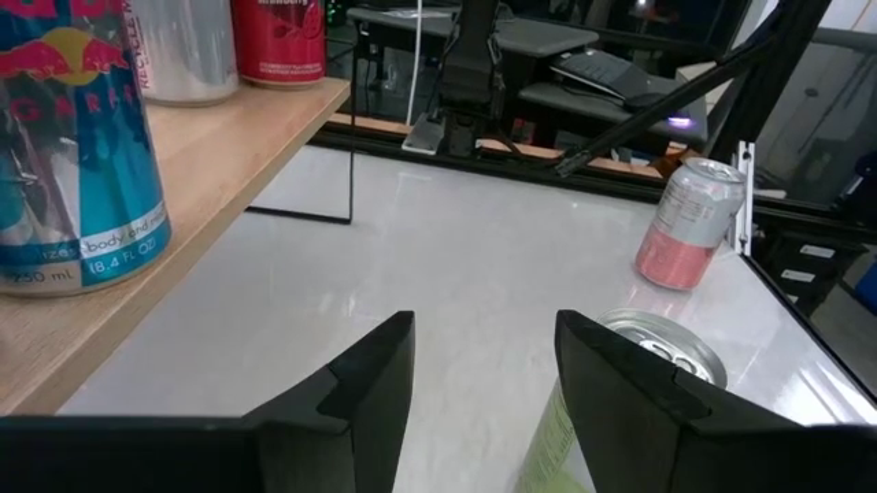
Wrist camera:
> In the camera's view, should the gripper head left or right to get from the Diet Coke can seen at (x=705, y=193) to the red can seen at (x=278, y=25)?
Left
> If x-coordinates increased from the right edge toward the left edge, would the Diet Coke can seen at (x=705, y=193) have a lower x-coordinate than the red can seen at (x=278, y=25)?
Yes
